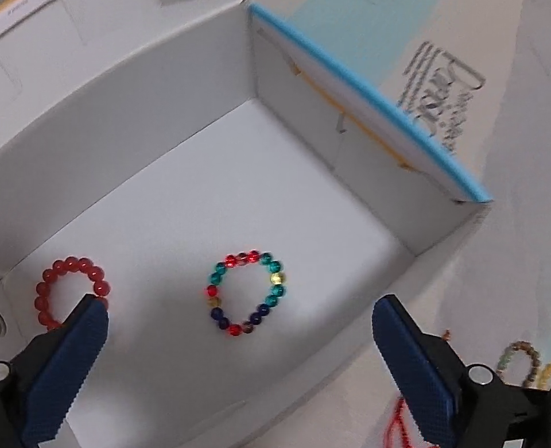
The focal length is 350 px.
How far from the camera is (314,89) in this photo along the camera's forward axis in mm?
250

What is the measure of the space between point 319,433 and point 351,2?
1.717 ft

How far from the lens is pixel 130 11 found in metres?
0.372

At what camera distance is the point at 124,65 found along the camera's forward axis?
8.53 inches

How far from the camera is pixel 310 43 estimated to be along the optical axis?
0.221 m

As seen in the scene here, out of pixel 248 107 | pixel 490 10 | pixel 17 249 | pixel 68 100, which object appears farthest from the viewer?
pixel 490 10

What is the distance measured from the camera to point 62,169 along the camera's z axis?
247 millimetres

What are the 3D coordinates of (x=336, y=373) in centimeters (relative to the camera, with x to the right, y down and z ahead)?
(2.9, 6.8, 15.2)

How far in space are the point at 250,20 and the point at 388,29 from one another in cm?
26.1

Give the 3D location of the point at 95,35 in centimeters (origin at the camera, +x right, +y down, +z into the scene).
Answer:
(-22.6, -24.0, 36.3)

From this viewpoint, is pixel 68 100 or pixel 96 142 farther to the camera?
pixel 96 142

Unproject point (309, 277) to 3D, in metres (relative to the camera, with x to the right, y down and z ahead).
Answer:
(0.027, 0.043, 0.284)

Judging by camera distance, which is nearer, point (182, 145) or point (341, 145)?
point (341, 145)

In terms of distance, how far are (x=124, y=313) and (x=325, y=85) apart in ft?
0.782

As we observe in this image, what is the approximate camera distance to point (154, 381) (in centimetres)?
25.1

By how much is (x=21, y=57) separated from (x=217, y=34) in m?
0.280

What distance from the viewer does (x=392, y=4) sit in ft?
1.444

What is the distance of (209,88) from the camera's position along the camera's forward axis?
0.295m

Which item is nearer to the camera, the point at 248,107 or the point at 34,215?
the point at 34,215

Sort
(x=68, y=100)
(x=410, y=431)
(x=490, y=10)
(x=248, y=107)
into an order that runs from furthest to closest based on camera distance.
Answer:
(x=490, y=10)
(x=248, y=107)
(x=410, y=431)
(x=68, y=100)

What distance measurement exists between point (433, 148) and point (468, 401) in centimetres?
15.9

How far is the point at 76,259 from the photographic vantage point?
27.4 cm

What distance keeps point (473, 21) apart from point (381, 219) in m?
0.430
